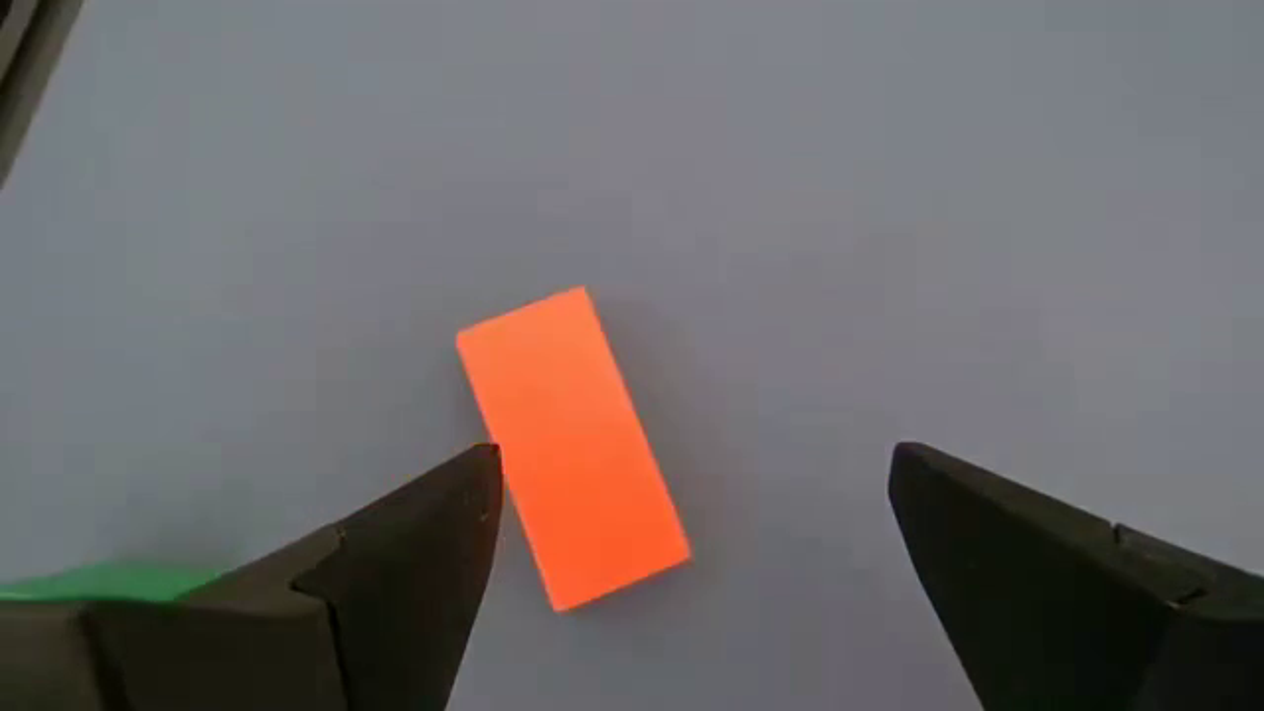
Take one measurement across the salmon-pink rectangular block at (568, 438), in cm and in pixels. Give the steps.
Physical span ≈ 5.9 cm
Edges: (519, 309), (625, 587)
Span in pixels = √((625 - 519)² + (587 - 309)²) = 298 px
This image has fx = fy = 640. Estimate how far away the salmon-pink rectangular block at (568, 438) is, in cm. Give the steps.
Distance = focal length × physical span / span in pixels = 640 × 5.9 / 298 = 12.7 cm
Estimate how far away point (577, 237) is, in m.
0.158
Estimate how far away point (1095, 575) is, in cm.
6.5
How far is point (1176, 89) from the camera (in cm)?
16.2
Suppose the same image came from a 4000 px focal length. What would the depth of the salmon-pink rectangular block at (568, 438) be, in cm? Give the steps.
Distance = focal length × physical span / span in pixels = 4000 × 5.9 / 298 = 79.2 cm
